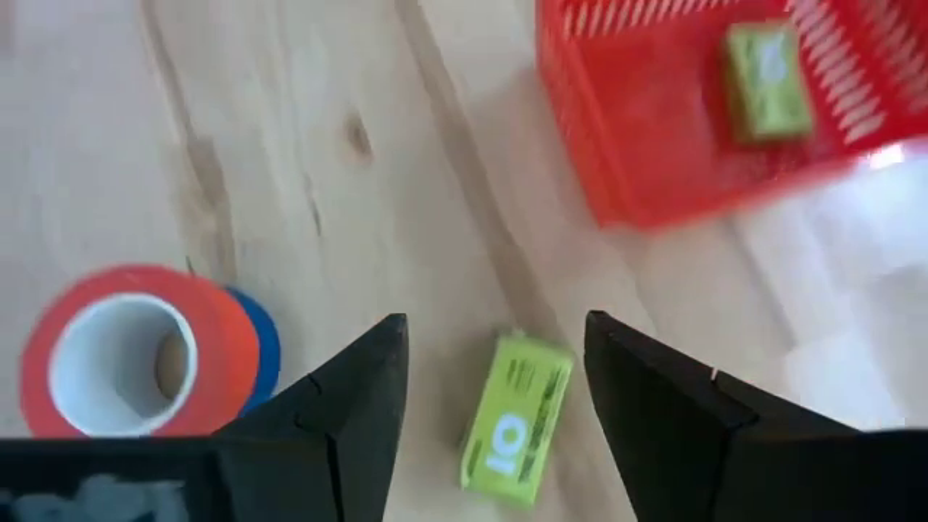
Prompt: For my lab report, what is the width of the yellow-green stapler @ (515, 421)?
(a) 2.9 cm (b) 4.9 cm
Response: a

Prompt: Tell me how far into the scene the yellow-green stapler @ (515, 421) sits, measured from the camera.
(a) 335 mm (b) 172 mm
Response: b

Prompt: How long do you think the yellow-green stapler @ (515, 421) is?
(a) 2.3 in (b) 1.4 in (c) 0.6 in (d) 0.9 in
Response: a

